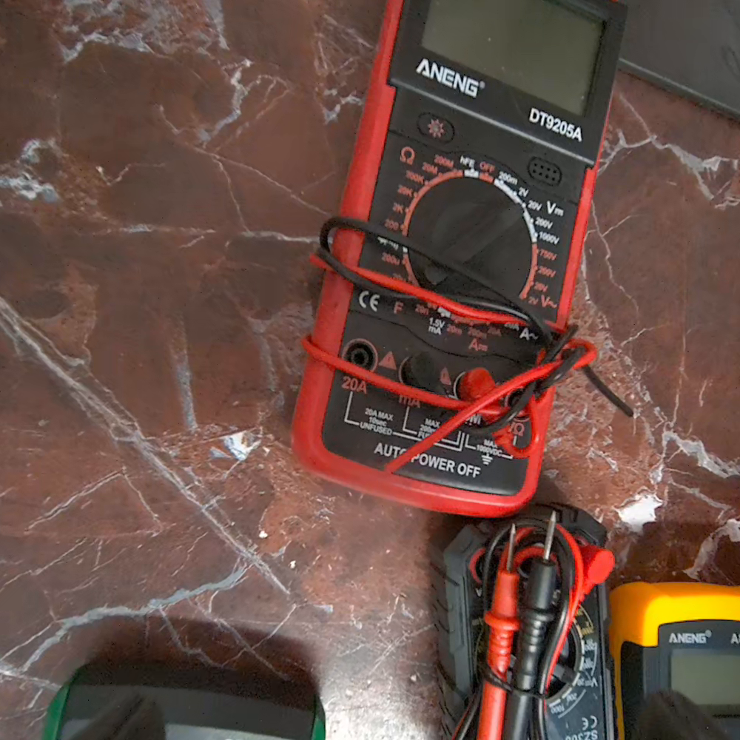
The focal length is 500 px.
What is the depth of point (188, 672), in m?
0.176
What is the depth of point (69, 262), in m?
0.172
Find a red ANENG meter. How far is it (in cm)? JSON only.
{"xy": [443, 348], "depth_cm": 16.4}
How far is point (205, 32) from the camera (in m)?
0.180
